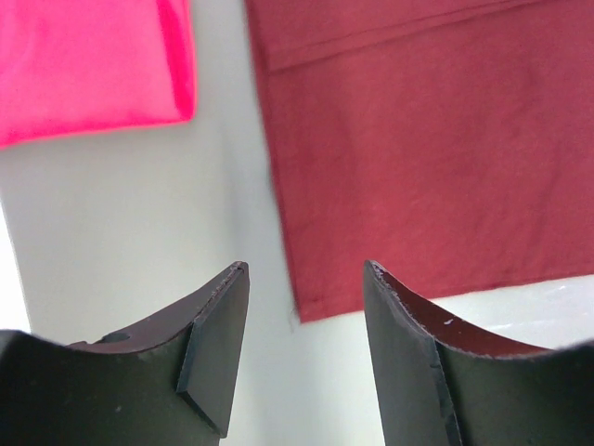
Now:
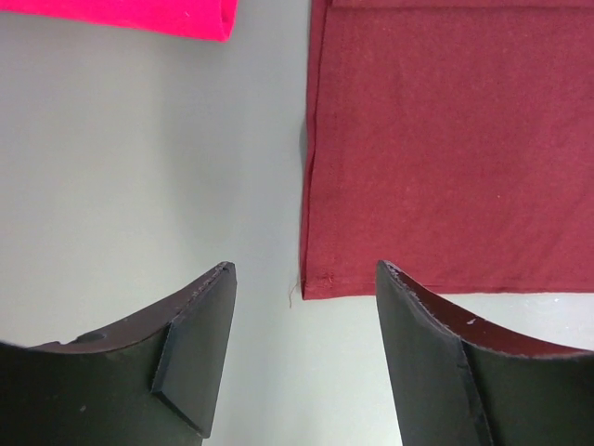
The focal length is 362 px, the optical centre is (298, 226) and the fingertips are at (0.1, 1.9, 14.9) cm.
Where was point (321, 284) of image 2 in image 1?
[314, 307]
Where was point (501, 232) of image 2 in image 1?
[479, 229]
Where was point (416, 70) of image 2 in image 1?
[354, 103]
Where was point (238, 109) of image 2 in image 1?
[213, 169]
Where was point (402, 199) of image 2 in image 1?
[371, 217]
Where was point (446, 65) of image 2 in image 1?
[382, 92]
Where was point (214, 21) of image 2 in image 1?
[172, 110]
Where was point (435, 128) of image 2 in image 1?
[385, 148]
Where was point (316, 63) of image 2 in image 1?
[267, 120]
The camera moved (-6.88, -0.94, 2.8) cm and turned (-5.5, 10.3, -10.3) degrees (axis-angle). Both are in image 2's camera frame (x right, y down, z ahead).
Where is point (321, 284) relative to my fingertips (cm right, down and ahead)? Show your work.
In image 1: (314, 307)
Lens distortion: small
With the camera's turn undone = (314, 307) rotated by (5.5, -10.3, 10.3) degrees = (238, 268)
Disparity in x = 238 - 321 = -83 px
Pixels from centre = 238 - 298 = -60 px
Depth = (focal length × move right - pixels from centre × move ahead) / disparity = (362 × (-6.88) - (-60) × 2.8) / (-83) = (-2490.56 - (-168)) / (-83) = -2322.56 / (-83) = 28.0 cm
Right of the camera = (x - centre x) × depth / focal length = (321 - 298) × 28.0 / 362 = 1.8 cm
Down from the camera = (y - centre y) × depth / focal length = (284 - 226) × 28.0 / 362 = 4.5 cm
From the fingertips = (right, down, depth) - fingertips = (1.8, 4.5, 28.0) - (0.1, 1.9, 14.9) = (1.7, 2.6, 13.1) cm
Would closing now pinch that exact spot? no
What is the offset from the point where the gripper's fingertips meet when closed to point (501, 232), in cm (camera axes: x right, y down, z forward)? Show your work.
In image 1: (479, 229)
Lens distortion: small
With the camera's turn undone = (479, 229) rotated by (5.5, -10.3, 10.3) degrees = (404, 220)
Disparity in x = 404 - 501 = -97 px
Pixels from centre = 404 - 298 = 106 px
Depth = (focal length × move right - pixels from centre × move ahead) / disparity = (362 × (-6.88) - 106 × 2.8) / (-97) = (-2490.56 - 296.8) / (-97) = -2787.36 / (-97) = 28.7 cm
Right of the camera ≈ 16.3 cm
Down from the camera ≈ 0.5 cm
From the fingertips = (right, down, depth) - fingertips = (16.3, 0.5, 28.7) - (0.1, 1.9, 14.9) = (16.2, -1.4, 13.8) cm
Would closing now pinch that exact spot? no
